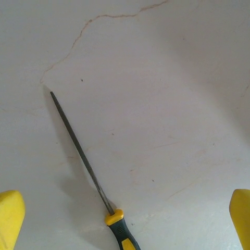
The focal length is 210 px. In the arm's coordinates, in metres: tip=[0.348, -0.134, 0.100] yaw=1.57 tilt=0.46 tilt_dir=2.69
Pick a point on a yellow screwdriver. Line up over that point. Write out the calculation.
Yellow screwdriver: pixel (84, 156)
Where the gripper would land: (106, 162)
Offset right in the image ~ -0.018 m
Offset up in the image ~ 0.007 m
Image right, in the arm's axes = (cos(yaw), sin(yaw)) = (cos(1.57), sin(1.57)) = (0.001, 1.000)
Image up, in the arm's axes = (-sin(yaw), cos(yaw)) = (-1.000, 0.001)
Move = offset right * image right + offset up * image up = -0.018 * (0.001, 1.000) + 0.007 * (-1.000, 0.001) = (-0.007, -0.018) m
New position = tip + move = (0.348, -0.134) + (-0.007, -0.018) = (0.341, -0.152) m
Length of the move = sqrt((-0.007)**2 + (-0.018)**2) = 0.019 m
Lined up already (within 0.02 m)? 0.019 < 0.02, so yes
